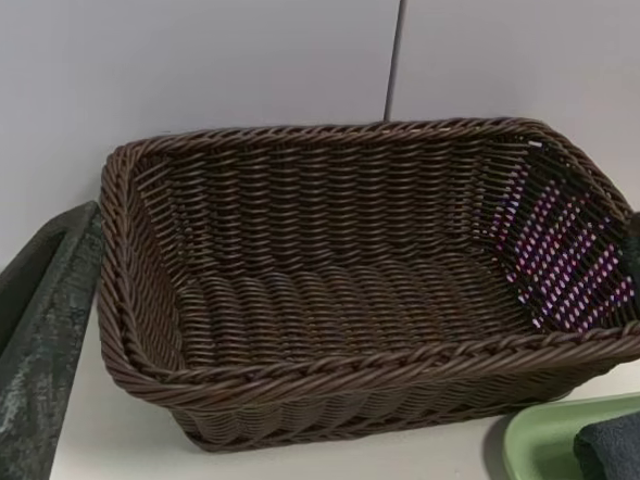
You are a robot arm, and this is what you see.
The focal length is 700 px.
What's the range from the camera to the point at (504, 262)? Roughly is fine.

Somewhere near 49 centimeters.

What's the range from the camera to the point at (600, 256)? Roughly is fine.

Somewhere near 42 centimeters.

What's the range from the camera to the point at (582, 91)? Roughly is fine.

Somewhere near 48 centimeters.

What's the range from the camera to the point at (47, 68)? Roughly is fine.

Somewhere near 40 centimeters.

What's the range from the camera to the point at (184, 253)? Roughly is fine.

Somewhere near 46 centimeters.

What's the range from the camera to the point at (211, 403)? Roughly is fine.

Somewhere near 30 centimeters.

